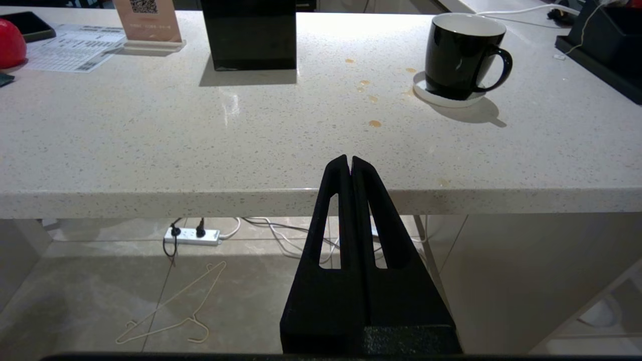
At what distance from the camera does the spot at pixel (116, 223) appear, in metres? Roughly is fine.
1.37

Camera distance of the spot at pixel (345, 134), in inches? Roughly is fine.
16

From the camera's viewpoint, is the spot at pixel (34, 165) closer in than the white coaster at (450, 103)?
Yes.

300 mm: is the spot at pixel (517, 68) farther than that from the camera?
Yes.

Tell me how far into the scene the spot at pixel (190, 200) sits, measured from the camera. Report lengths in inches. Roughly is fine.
13

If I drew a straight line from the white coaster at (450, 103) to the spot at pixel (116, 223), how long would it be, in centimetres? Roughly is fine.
141

